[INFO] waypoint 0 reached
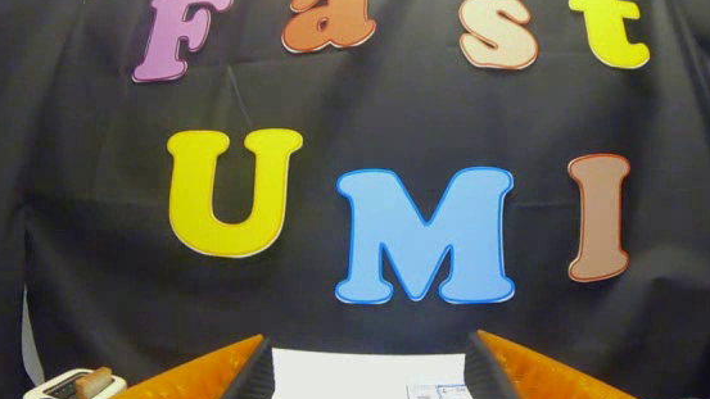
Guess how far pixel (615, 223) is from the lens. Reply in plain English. The distance between the lens and pixel (615, 223) is 73.3 centimetres.
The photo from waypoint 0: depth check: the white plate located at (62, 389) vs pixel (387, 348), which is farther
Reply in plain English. When the white plate located at (62, 389) and pixel (387, 348) are compared by camera distance, the farther is pixel (387, 348).
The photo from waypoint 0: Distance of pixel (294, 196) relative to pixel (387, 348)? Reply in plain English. Pixel (387, 348) and pixel (294, 196) sit about 38.5 centimetres from each other.
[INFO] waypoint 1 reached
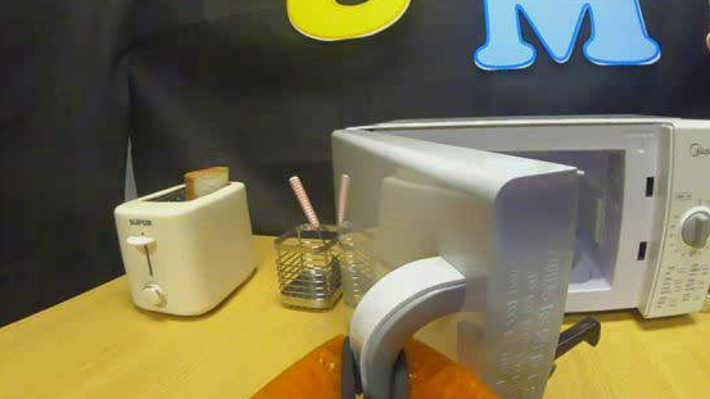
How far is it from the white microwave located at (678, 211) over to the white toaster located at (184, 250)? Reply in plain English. The distance of the white microwave located at (678, 211) from the white toaster located at (184, 250) is about 52.0 centimetres.
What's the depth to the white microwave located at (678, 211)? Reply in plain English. Seen from the camera, the white microwave located at (678, 211) lies at a depth of 31.0 centimetres.
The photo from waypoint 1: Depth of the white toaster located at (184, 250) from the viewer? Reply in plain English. The camera is separated from the white toaster located at (184, 250) by 45.2 centimetres.
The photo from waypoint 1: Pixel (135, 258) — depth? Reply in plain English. The z-distance from the camera to pixel (135, 258) is 44.7 centimetres.
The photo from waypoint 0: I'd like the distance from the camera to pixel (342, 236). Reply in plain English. From where the picture was taken, pixel (342, 236) is about 80.2 centimetres away.
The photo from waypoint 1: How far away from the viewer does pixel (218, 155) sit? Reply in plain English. In camera coordinates, pixel (218, 155) has a depth of 89.3 centimetres.
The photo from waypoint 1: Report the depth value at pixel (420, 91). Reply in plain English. Pixel (420, 91) is at a depth of 73.2 centimetres.
